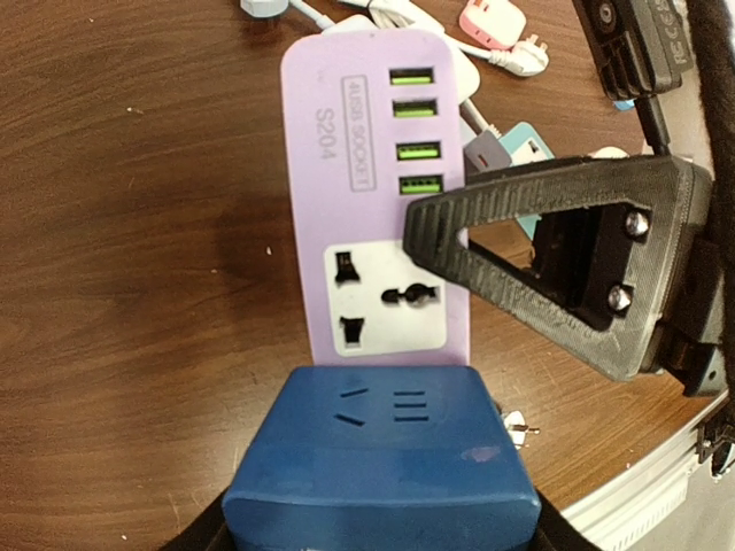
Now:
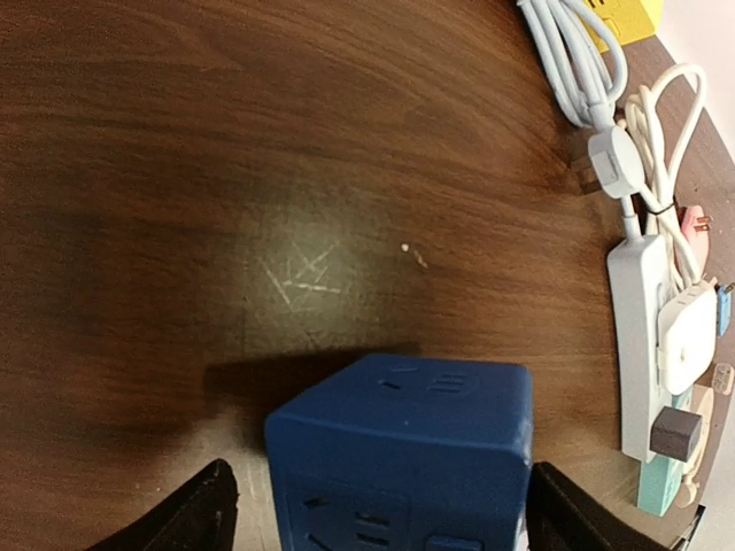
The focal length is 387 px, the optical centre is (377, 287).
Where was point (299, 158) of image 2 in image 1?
[77, 98]
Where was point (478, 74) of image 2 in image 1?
[165, 14]
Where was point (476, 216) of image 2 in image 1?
[170, 78]
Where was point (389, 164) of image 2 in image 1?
[116, 80]
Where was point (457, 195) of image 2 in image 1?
[156, 74]
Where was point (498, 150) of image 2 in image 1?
[183, 41]
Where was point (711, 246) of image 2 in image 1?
[567, 26]
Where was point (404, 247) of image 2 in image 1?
[128, 109]
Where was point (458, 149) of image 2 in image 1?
[154, 54]
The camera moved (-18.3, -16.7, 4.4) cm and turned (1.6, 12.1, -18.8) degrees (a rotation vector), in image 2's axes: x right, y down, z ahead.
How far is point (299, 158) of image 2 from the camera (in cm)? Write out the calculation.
In image 1: (77, 98)
Lens distortion: too large to triangulate
Depth by eye ≈ 12.2 cm
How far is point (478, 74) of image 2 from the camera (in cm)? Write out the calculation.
In image 1: (165, 14)
Lens distortion: too large to triangulate
Depth by eye ≈ 15.6 cm
